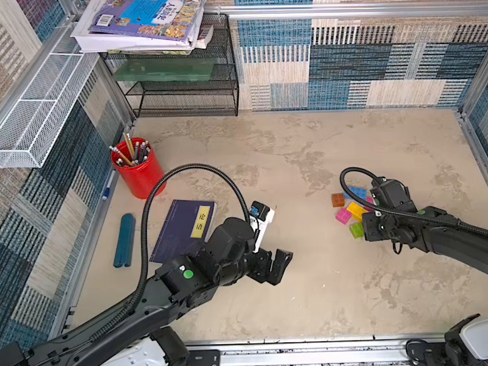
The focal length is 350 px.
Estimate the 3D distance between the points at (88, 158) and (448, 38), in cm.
112.3
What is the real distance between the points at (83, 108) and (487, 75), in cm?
124.5
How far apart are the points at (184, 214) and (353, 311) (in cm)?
50.5
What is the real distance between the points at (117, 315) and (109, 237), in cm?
53.2
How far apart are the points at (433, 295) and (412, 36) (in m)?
0.719
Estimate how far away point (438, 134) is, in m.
1.180
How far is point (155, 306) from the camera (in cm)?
50.9
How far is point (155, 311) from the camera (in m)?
0.508
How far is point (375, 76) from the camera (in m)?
1.172
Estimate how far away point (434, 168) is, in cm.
108.1
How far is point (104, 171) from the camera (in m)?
1.118
